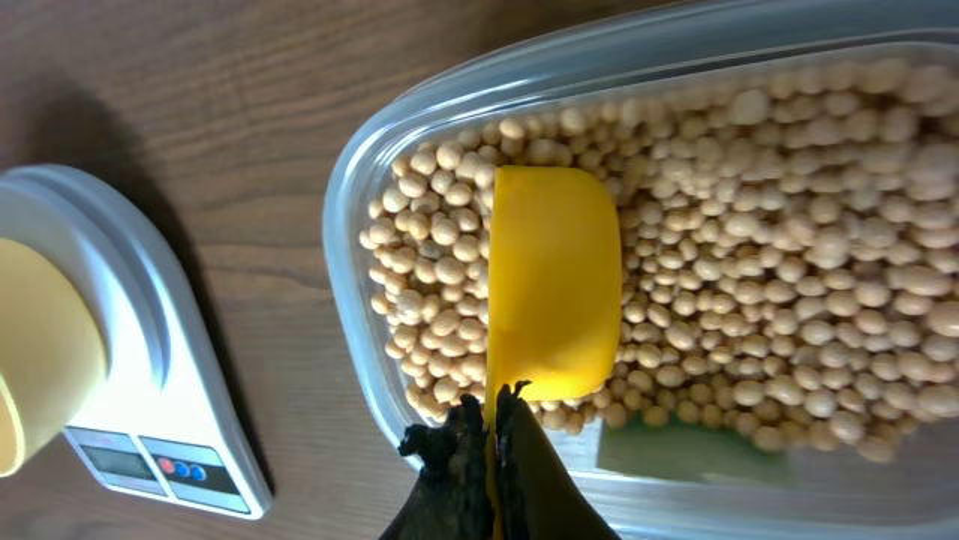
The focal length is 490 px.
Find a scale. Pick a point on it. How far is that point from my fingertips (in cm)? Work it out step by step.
Where the fingertips would meet: pixel (473, 446), depth: about 9.5 cm
Scale: pixel (155, 432), depth: about 28.6 cm
Ahead = object depth - fingertip depth = 28.6 - 9.5 = 19.1 cm
Right of the fingertips: about -18.9 cm
Down from the fingertips: about 6.3 cm
Total distance = sqrt(ahead^2 + right^2 + down^2) = sqrt(19.1^2 + (-18.9)^2 + 6.3^2) = 27.6 cm
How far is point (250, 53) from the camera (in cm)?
20.3
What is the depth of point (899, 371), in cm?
11.1
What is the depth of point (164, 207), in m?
0.251
